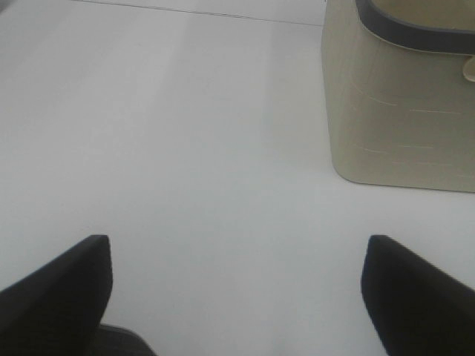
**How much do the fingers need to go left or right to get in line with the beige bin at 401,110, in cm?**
15.5 right

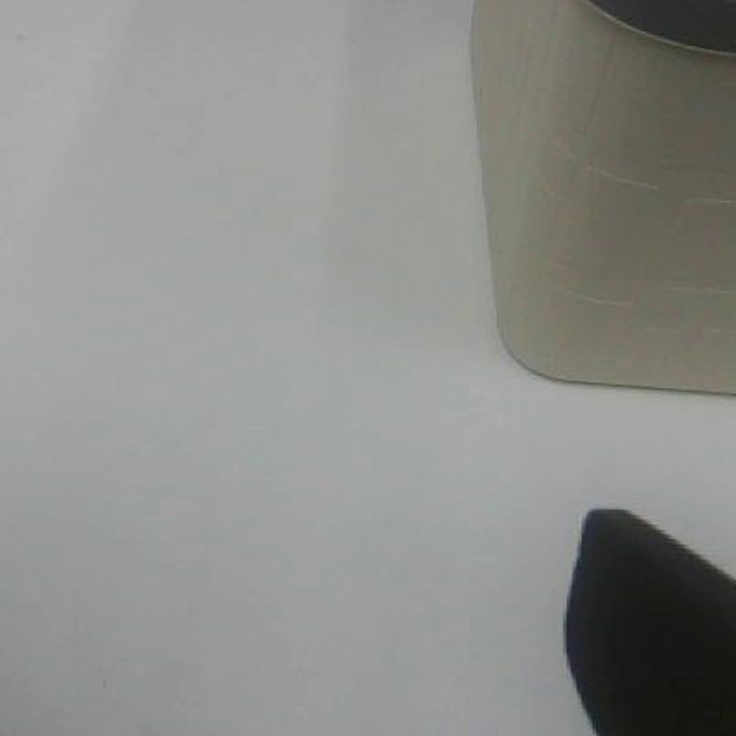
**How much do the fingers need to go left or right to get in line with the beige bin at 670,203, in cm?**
15.6 right

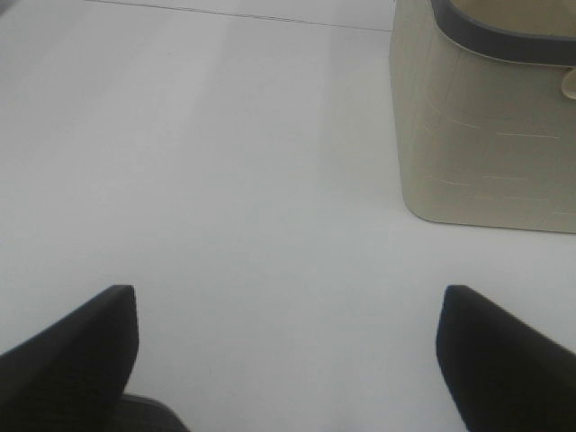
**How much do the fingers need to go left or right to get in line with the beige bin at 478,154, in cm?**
15.7 right

